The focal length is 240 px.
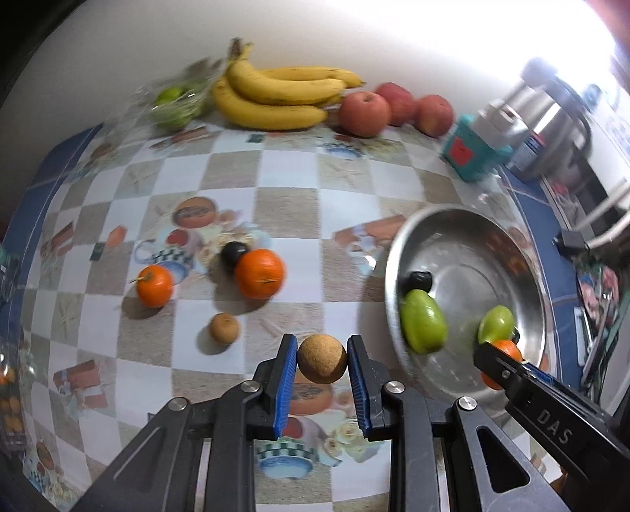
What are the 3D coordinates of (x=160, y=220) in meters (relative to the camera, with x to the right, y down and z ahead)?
(-0.172, -0.061, 0.215)

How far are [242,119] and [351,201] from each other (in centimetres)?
18.8

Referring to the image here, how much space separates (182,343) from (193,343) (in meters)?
0.011

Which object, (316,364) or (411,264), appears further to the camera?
(411,264)

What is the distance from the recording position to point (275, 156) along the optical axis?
0.261m

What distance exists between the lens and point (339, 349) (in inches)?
4.43

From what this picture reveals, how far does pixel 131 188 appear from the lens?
223 mm

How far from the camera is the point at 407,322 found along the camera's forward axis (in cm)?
19.0

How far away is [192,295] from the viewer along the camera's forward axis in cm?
19.5

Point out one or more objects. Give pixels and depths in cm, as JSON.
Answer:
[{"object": "steel bowl", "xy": [523, 260], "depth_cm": 22.7}, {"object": "small round brown fruit", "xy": [322, 357], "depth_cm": 10.9}, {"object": "dark fruit", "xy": [233, 252], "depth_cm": 19.1}]

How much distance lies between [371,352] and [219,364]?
12.8 centimetres

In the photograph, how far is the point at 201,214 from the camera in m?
0.223

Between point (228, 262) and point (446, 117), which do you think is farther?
point (446, 117)

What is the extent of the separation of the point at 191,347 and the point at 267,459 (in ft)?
0.370

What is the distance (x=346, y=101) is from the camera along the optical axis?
262 mm

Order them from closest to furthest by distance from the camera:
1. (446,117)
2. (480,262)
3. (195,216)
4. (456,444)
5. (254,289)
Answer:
(456,444) < (254,289) < (195,216) < (480,262) < (446,117)

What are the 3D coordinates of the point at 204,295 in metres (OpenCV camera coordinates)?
(-0.101, 0.017, 0.196)

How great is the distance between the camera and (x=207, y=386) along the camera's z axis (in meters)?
0.169
